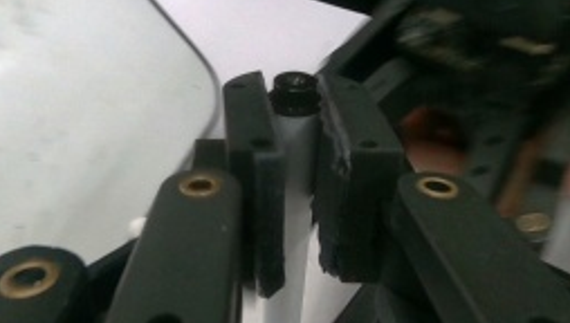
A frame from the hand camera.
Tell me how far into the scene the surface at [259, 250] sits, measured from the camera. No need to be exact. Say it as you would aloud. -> Nine centimetres.
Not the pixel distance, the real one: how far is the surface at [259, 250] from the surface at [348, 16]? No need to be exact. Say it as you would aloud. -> Forty centimetres.
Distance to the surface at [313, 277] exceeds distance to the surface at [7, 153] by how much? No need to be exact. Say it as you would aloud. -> Seven centimetres.
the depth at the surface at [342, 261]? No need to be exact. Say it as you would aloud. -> Nine centimetres.
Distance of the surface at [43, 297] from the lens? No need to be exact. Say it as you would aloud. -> Six centimetres.
